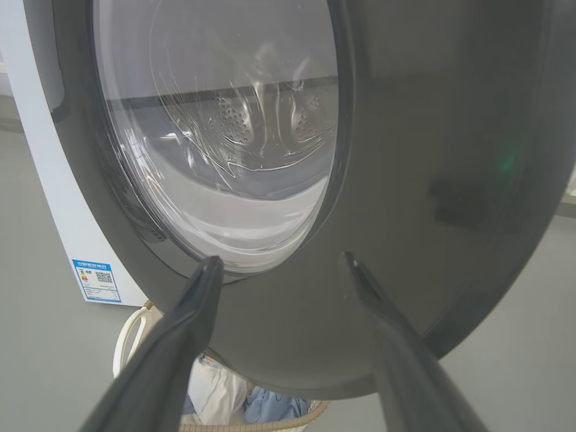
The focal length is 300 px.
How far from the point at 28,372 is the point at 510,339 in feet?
3.21

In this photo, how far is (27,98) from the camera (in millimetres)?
359

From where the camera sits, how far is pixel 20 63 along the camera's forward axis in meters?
0.34

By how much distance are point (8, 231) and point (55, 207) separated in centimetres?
43.1

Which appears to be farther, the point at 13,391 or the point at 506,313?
the point at 506,313

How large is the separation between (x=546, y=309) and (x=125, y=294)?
1052mm

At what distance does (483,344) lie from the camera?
0.67m

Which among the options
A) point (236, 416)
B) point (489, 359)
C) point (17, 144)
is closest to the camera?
point (236, 416)

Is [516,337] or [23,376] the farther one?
[516,337]

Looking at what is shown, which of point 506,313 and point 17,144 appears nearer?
point 506,313

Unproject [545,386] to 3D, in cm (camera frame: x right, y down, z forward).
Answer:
(53.8, 35.8, 60.3)

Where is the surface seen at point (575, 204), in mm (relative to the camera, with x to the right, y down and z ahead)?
(1311, -52, 1308)

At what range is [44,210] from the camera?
798mm

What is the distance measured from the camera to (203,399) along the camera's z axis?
1.383 ft

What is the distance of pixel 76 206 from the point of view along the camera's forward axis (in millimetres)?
451

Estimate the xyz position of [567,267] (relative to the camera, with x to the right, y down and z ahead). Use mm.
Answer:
(958, 177, 989)

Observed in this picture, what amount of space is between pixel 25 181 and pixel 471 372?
1.30m

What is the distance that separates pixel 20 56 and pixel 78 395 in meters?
0.49

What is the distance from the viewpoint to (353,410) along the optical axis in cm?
51.0

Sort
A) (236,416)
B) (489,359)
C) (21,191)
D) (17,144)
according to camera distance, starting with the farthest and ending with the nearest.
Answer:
(17,144) > (21,191) > (489,359) > (236,416)

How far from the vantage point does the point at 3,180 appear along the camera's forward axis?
34.75 inches

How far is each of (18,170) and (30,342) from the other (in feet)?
2.35

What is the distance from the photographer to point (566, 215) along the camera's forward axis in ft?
4.29
